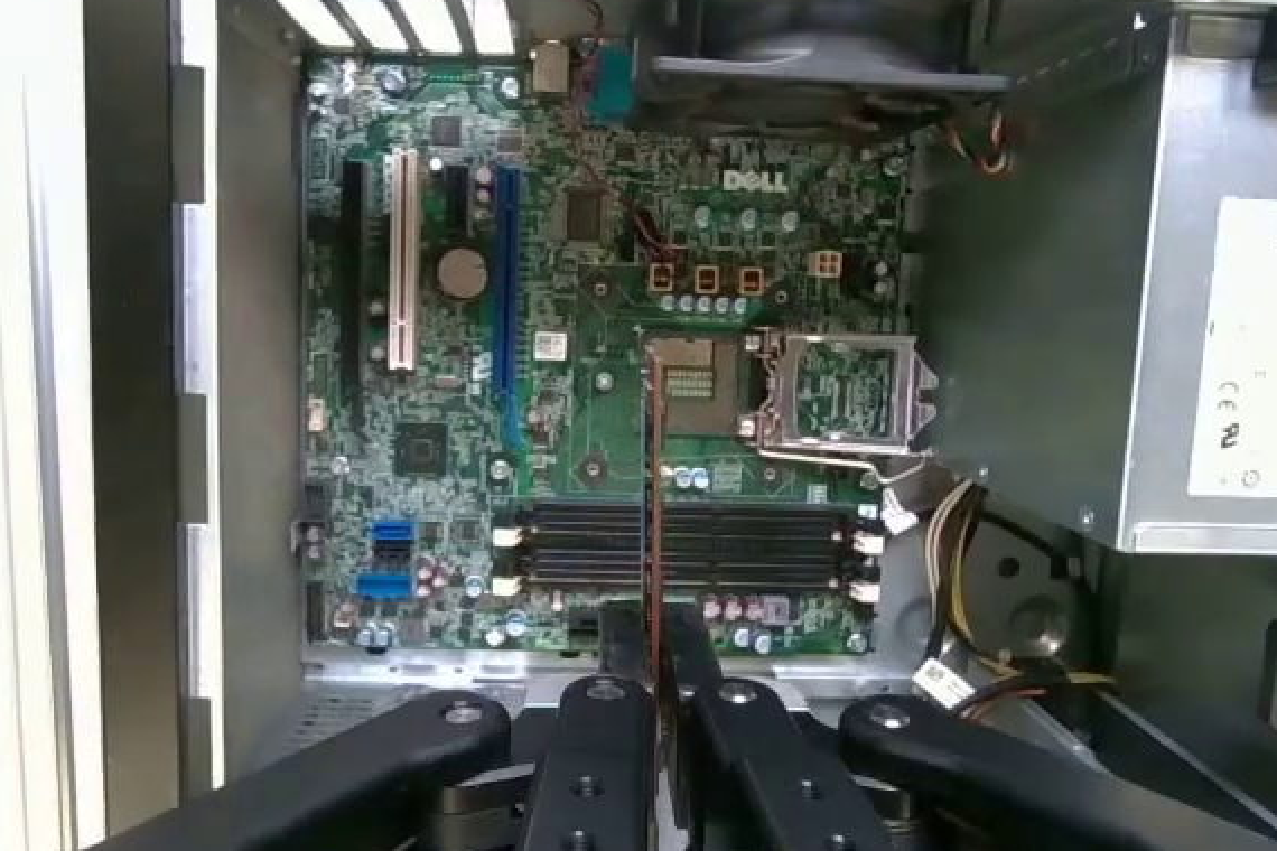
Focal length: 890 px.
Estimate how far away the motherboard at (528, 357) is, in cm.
36.4
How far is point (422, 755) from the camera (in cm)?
9.9
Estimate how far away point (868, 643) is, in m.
0.39
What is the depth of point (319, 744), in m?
0.10
